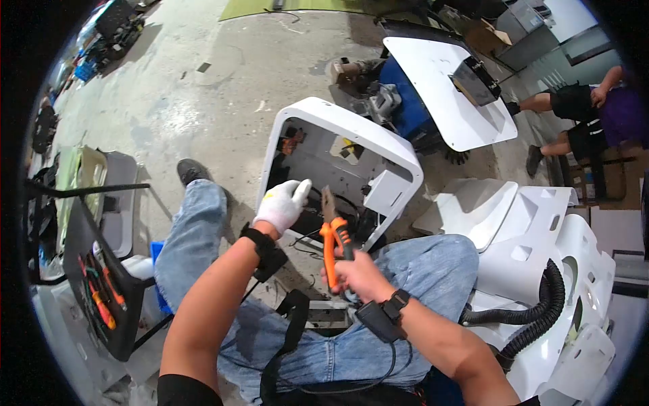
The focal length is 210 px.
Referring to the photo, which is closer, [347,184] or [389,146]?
[389,146]

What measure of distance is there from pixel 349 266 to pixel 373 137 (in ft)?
0.92

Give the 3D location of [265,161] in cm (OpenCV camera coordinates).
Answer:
(-17.9, -12.7, 47.7)

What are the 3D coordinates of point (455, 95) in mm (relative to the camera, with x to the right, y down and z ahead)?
(285, -293, 396)

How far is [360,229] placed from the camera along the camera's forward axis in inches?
26.94

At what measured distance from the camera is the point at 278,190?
353mm

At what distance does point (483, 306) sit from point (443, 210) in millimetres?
368

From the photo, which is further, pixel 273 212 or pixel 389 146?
pixel 389 146

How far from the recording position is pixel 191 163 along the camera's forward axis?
1.981ft

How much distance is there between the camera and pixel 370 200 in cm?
52.9

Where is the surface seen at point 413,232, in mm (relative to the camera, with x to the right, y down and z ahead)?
(301, 76, 818)

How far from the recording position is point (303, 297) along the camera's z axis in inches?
17.54

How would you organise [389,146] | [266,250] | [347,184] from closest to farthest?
[266,250] < [389,146] < [347,184]

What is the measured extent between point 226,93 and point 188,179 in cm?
40.8

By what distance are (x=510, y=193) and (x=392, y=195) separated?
1.515 feet

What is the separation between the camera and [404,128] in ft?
1.91

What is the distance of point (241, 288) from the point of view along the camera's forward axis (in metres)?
0.28

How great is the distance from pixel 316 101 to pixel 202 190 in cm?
42.8

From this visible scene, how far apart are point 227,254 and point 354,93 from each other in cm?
60.9

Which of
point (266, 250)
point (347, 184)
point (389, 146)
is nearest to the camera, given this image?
point (266, 250)

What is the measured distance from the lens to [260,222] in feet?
1.07

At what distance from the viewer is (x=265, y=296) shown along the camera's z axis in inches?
28.00

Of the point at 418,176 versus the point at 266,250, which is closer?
the point at 266,250
